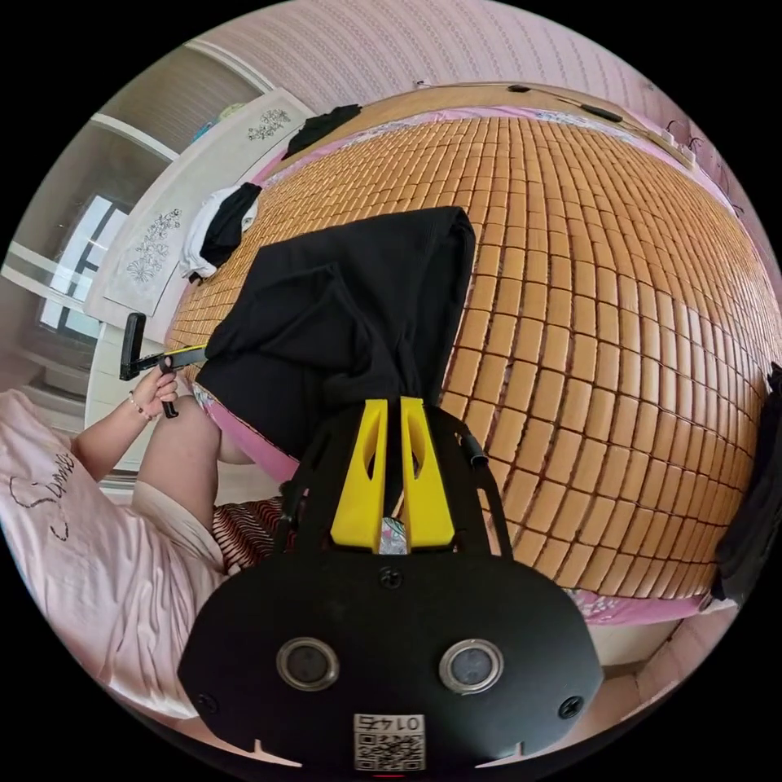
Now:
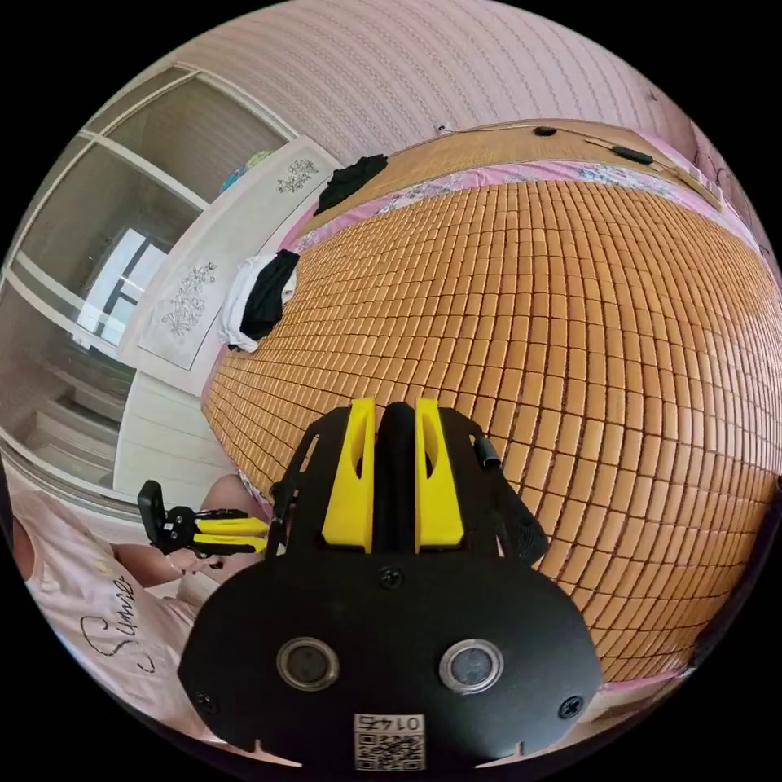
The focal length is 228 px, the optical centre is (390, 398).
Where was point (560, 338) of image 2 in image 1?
[483, 202]
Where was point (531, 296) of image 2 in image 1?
[460, 181]
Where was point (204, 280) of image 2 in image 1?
[169, 226]
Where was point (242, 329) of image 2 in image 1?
[202, 254]
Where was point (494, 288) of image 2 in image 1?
[427, 180]
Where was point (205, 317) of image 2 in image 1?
[169, 261]
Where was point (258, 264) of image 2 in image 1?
[221, 195]
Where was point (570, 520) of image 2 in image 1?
[500, 338]
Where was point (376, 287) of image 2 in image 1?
[327, 197]
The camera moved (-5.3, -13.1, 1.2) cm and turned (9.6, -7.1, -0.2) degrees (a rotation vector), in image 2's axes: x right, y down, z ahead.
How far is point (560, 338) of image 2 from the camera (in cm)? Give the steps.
Same point in image 1: (483, 202)
Lens distortion: too large to triangulate
Depth ≈ 21.0 cm
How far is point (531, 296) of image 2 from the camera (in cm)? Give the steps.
Same point in image 1: (460, 181)
Lens distortion: too large to triangulate
Depth ≈ 24.6 cm
